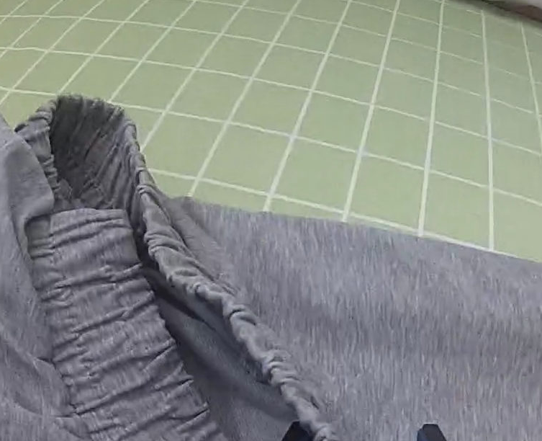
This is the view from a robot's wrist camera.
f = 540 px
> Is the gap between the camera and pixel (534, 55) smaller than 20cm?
Nope.
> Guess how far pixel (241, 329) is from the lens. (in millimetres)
Around 143mm.
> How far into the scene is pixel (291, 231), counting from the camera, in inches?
Around 9.2in.
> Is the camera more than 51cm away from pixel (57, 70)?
Nope.
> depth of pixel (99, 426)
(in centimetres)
Around 14.4cm.
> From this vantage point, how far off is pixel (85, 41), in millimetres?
Around 359mm.
